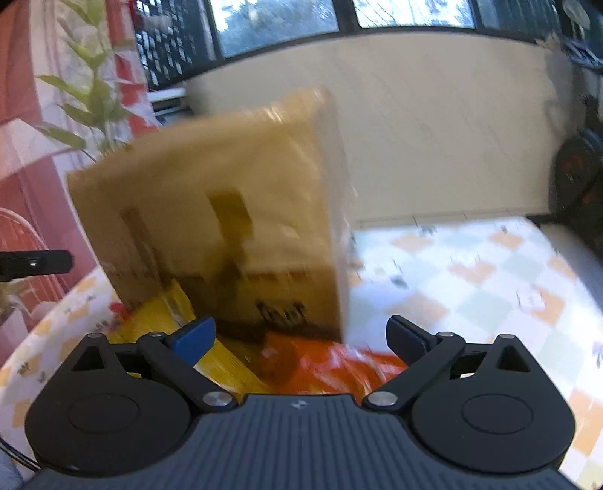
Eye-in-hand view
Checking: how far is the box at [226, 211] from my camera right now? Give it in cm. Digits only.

20.3

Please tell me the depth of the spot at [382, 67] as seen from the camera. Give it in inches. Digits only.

43.1

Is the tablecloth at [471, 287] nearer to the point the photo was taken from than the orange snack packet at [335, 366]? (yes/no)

no

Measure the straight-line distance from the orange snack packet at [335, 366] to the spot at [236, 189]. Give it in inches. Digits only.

5.6

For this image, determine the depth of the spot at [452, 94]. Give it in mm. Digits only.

1076

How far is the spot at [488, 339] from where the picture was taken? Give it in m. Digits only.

0.222

